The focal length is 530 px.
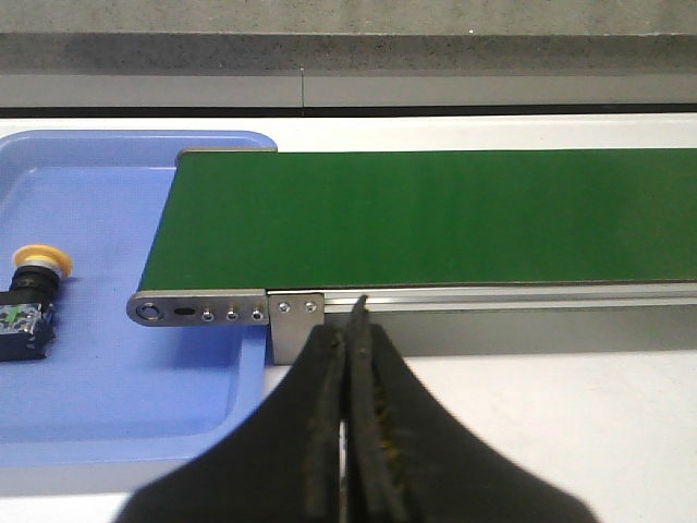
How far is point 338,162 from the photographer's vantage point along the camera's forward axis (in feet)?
1.37

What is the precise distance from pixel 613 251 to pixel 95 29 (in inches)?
19.88

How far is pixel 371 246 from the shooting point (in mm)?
348

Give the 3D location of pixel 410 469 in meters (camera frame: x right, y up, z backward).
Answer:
(0.007, -0.028, -0.064)

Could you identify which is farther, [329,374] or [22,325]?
[22,325]

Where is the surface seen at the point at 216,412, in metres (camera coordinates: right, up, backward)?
(-0.081, -0.106, -0.325)

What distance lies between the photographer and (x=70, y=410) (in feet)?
1.07

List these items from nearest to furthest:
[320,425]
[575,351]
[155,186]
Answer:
[320,425] < [575,351] < [155,186]

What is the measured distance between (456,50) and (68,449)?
1.617 feet

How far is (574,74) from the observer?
59.6cm

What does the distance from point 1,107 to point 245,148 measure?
0.34 m

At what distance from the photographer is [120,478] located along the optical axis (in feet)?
0.93

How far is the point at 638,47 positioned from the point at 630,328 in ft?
1.16

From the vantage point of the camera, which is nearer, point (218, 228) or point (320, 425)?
point (320, 425)

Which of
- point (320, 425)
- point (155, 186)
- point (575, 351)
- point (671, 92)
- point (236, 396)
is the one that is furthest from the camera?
point (671, 92)

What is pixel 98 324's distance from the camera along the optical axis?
1.232 ft

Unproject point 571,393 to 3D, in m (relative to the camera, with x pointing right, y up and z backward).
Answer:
(0.143, -0.101, -0.346)

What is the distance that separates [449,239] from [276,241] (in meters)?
0.12

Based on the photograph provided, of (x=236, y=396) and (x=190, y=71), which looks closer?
(x=236, y=396)

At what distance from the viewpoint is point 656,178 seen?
16.31 inches

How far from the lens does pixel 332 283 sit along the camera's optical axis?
0.32m

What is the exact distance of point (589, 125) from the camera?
0.59 m

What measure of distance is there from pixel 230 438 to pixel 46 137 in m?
0.51
